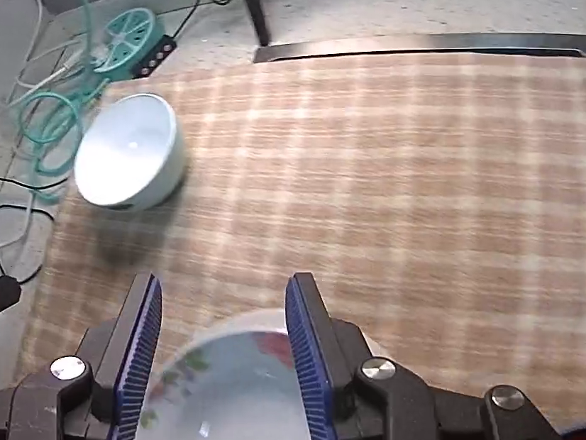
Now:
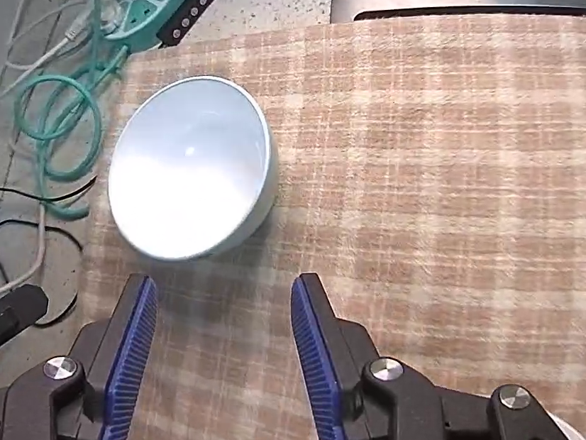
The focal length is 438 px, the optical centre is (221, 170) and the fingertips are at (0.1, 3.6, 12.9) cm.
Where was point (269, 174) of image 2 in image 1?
[175, 163]
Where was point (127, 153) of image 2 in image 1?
[91, 143]
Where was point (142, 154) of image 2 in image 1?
[96, 146]
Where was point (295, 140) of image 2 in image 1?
[205, 143]
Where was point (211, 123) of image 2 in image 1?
[145, 128]
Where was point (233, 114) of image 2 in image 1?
[160, 120]
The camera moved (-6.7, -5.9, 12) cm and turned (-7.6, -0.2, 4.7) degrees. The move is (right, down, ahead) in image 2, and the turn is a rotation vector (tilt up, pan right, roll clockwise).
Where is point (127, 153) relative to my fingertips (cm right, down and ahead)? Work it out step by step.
In image 1: (91, 143)
Lens distortion: small
With the camera's turn undone = (91, 143) rotated by (7.6, 0.2, -4.7) degrees = (86, 95)
Disparity in y = 95 - 153 = -58 px
Pixels from centre = 95 - 170 = -75 px
Depth = (focal length * move down - pixels from centre * move ahead) / disparity = (438 * (-5.9) - (-75) * 12) / (-58) = (-2584.2 - (-900)) / (-58) = -1684.2 / (-58) = 29.0 cm
Right of the camera: about -6.4 cm
Down from the camera: about -1.2 cm
Offset = (right, down, depth) - fingertips = (-6.4, -1.2, 29.0) - (0.1, 3.6, 12.9) = (-6.5, -4.8, 16.1) cm
Between the fingers? no
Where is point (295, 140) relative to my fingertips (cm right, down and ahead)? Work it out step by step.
In image 1: (205, 143)
Lens distortion: small
With the camera's turn undone = (205, 143) rotated by (7.6, 0.2, -4.7) degrees = (202, 85)
Disparity in x = 202 - 295 = -93 px
Pixels from centre = 202 - 221 = -19 px
Depth = (focal length * move right - pixels from centre * move ahead) / disparity = (438 * (-6.7) - (-19) * 12) / (-93) = (-2934.6 - (-228)) / (-93) = -2706.6 / (-93) = 29.1 cm
Right of the camera = (x - centre x) * depth / focal length = (295 - 221) * 29.1 / 438 = 4.9 cm
Down from the camera = (y - centre y) * depth / focal length = (140 - 170) * 29.1 / 438 = -2.0 cm
Offset = (right, down, depth) - fingertips = (4.9, -2.0, 29.1) - (0.1, 3.6, 12.9) = (4.8, -5.6, 16.2) cm
Between the fingers? no
